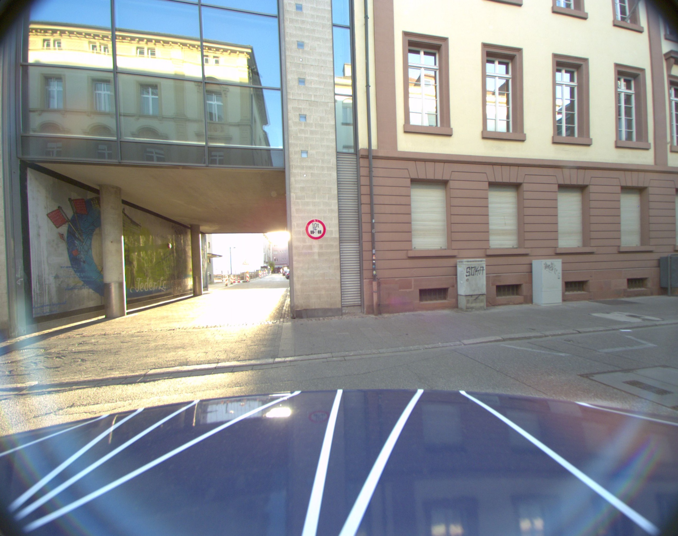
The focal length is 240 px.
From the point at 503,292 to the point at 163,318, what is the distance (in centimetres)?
1145

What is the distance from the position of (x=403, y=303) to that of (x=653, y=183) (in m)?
10.7

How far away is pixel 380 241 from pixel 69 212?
9053 mm

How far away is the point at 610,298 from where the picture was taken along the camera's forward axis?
8395 mm

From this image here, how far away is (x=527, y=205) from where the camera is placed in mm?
7789

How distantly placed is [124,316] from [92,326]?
36.4 inches

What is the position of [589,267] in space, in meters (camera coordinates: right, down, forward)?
(8.67, -0.12, 8.28)

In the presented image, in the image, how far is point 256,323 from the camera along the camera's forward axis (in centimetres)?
683

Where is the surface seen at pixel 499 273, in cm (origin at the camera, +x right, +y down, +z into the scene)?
(511, 10, 764)

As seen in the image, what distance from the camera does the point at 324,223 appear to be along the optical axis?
6.61 metres

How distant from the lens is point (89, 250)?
753 cm

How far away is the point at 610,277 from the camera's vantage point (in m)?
8.41

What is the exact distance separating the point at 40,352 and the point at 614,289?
1634 centimetres

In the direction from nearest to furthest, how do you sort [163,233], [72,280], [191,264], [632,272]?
[72,280], [632,272], [163,233], [191,264]

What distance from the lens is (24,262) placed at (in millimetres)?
5676

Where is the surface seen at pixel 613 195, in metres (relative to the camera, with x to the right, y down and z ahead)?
(9.67, -2.65, 8.43)

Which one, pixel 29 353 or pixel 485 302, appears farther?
pixel 485 302

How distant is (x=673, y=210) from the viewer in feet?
29.3

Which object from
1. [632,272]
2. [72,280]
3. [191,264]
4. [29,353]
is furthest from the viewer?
[191,264]

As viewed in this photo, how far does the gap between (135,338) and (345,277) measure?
214 inches

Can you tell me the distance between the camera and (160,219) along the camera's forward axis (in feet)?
38.1

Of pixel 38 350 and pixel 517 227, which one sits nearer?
pixel 38 350

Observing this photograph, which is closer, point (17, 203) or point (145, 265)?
point (17, 203)
